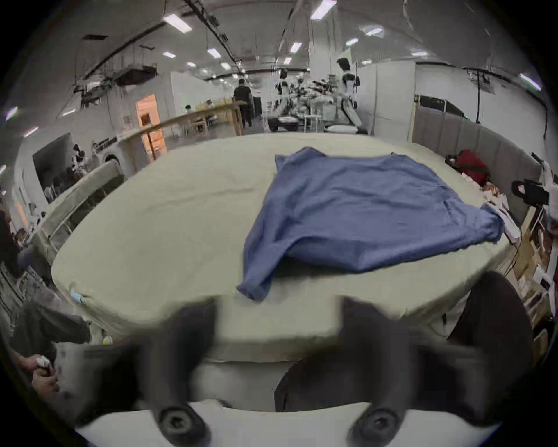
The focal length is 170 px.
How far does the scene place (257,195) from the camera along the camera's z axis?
340 mm

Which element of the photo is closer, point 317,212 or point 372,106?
point 317,212

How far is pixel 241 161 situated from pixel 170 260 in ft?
1.390

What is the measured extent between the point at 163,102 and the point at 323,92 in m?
6.288

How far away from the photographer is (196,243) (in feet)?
0.785

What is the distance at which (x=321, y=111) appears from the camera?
3269mm

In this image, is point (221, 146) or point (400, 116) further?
point (400, 116)

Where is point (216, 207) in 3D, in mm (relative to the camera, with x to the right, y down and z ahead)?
(-127, -34, 317)

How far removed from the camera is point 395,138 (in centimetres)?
226.0

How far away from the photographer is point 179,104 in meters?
4.685

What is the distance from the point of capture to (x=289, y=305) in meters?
0.161

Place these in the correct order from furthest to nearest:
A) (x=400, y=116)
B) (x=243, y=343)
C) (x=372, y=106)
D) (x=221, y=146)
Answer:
(x=372, y=106)
(x=400, y=116)
(x=221, y=146)
(x=243, y=343)

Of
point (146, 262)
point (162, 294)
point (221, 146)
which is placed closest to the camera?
point (162, 294)

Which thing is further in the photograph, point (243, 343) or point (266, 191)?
point (266, 191)

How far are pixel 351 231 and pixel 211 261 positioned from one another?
0.205 meters

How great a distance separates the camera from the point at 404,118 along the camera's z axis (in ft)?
6.179

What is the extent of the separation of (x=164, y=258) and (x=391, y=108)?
11.881 feet

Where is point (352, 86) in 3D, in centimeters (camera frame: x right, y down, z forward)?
(108.1, -202.9, 171.7)

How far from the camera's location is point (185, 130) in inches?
208.55

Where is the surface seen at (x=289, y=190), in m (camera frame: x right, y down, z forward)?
(0.019, -0.062, 0.299)

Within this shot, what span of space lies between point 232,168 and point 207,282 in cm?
39.2

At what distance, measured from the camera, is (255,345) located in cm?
13.3

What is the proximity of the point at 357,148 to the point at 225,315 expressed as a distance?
2.544ft
